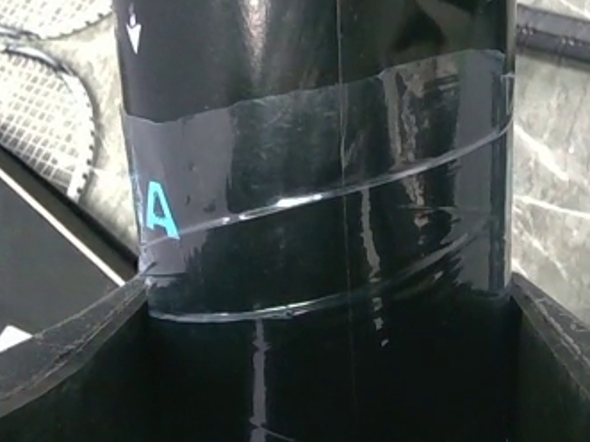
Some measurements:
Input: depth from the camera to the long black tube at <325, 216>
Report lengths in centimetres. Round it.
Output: The camera is 9cm from the long black tube at <325, 216>.
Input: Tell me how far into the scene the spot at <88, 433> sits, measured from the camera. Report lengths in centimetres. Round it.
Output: Depth: 10cm.
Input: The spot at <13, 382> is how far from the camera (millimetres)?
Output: 89mm.
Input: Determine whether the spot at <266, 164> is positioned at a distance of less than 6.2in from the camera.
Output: Yep
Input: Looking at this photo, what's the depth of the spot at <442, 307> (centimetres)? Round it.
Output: Its depth is about 10cm.
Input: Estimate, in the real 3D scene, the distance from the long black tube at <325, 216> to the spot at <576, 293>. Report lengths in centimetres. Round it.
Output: ~27cm
